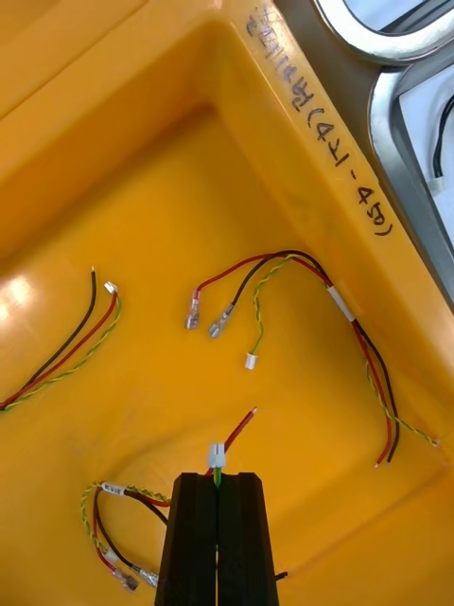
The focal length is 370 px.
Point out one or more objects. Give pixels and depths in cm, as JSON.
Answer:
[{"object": "bin wall", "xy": [313, 142], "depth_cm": 13.1}]

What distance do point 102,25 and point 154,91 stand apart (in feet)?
0.092

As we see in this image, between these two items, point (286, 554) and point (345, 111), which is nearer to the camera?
point (345, 111)

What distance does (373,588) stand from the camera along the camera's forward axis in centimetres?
21.4

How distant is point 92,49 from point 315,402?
20.2 cm

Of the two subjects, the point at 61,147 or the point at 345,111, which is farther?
the point at 345,111

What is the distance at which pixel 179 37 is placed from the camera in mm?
122

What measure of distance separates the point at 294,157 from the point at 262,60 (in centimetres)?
3.5

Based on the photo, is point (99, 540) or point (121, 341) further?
point (99, 540)

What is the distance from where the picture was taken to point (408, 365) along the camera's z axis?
19.7cm

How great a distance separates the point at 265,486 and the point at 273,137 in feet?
0.649

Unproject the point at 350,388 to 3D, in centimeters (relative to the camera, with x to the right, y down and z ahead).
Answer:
(7.9, 5.2, 22.3)

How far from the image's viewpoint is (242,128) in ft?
0.574

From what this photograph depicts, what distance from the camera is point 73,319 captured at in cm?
20.1

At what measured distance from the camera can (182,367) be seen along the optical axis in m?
0.211

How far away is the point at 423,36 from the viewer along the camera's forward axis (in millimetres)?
159

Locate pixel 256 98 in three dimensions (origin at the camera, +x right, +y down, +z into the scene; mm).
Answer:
(14, -77, 140)

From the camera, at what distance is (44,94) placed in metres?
0.121
